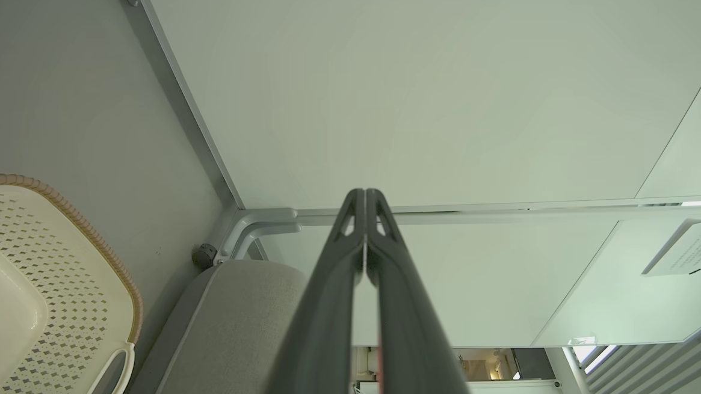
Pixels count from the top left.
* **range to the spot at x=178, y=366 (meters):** 0.540
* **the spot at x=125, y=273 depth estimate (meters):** 0.409
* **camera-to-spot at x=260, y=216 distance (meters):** 0.911
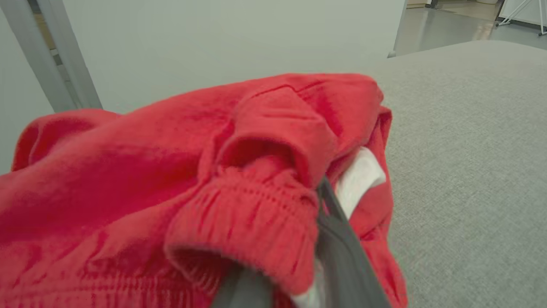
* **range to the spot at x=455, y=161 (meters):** 0.231
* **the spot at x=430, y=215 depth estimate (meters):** 0.183
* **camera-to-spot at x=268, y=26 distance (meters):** 0.645
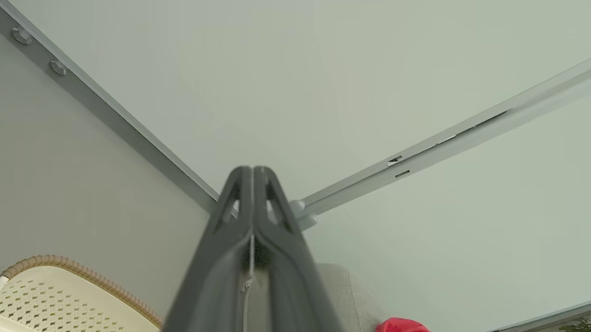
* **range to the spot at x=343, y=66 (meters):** 0.722
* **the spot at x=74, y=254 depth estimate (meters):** 0.564
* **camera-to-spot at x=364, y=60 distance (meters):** 0.718
